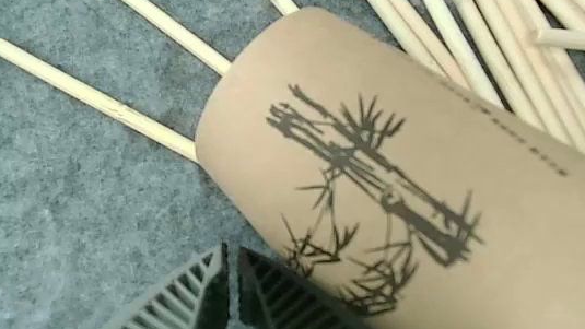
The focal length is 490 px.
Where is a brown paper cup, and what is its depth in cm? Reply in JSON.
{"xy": [465, 232], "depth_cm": 8.9}
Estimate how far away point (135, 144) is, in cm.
16.3
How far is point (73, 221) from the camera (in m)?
0.156
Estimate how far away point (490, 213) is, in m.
0.088
